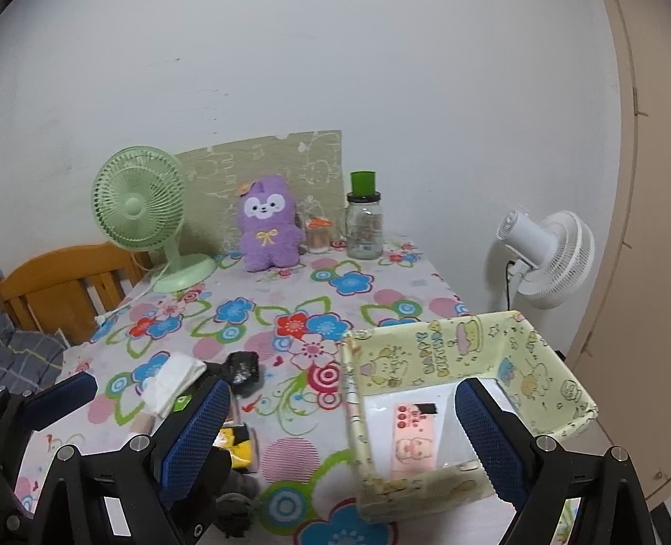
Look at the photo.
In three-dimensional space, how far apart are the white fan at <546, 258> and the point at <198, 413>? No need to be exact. Looks like 0.81m.
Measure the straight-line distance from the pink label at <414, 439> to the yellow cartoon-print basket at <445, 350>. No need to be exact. Best guess: 0.10m.
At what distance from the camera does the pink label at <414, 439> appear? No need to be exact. That's 0.24m.
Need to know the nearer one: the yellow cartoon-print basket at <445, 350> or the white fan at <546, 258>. That would be the yellow cartoon-print basket.
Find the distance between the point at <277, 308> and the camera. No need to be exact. 0.49m, roughly.
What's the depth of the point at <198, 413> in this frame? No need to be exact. It's roughly 0.08m from the lens.
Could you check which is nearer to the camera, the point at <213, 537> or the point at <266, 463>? the point at <213, 537>
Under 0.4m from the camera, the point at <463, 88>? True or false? False
